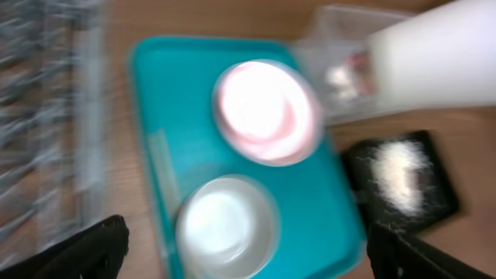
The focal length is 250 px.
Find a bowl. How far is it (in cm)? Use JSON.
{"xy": [229, 221], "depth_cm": 34.3}
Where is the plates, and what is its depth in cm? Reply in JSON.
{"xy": [263, 109], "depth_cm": 42.7}
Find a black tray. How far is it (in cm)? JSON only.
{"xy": [442, 186], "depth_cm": 55.0}
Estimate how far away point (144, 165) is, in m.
0.33
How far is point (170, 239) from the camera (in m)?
0.31
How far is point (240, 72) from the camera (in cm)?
41.6
